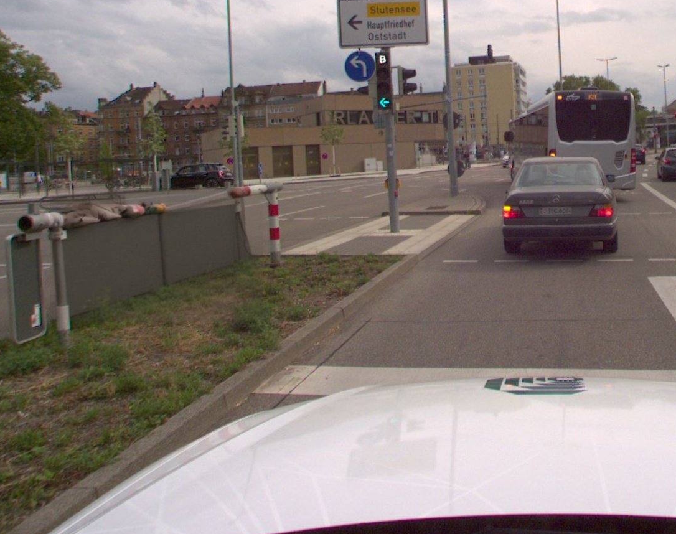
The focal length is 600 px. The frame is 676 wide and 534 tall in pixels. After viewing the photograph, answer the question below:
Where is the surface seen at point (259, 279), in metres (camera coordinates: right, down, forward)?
(-0.85, 0.12, 8.09)

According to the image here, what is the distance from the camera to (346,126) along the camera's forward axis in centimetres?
5972

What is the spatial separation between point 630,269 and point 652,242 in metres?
2.30

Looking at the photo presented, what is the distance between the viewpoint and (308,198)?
23.7 metres

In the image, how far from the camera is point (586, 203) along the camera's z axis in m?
7.33

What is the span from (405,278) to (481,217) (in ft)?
22.4

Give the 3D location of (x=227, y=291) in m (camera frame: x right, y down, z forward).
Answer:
(-1.10, 0.23, 7.47)

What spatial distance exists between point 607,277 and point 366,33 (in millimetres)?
6981

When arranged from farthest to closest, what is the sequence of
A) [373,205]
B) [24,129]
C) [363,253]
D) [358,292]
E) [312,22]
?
1. [24,129]
2. [373,205]
3. [312,22]
4. [363,253]
5. [358,292]

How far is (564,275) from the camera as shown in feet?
23.5

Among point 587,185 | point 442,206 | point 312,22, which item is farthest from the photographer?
point 442,206

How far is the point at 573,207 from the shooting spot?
741cm

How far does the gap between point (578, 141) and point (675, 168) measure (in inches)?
390

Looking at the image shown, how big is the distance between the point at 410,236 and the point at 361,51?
3608 millimetres

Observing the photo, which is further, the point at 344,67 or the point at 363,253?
the point at 344,67

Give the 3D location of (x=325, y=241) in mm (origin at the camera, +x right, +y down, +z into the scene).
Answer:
(-136, -450, 11391)

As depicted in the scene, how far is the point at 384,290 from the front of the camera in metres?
7.08

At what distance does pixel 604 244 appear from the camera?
7897 millimetres

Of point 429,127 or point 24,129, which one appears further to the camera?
point 24,129

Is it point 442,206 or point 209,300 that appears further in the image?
point 442,206

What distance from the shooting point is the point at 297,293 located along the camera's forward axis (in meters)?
6.90

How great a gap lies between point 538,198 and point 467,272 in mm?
1318

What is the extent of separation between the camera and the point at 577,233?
7.36 meters
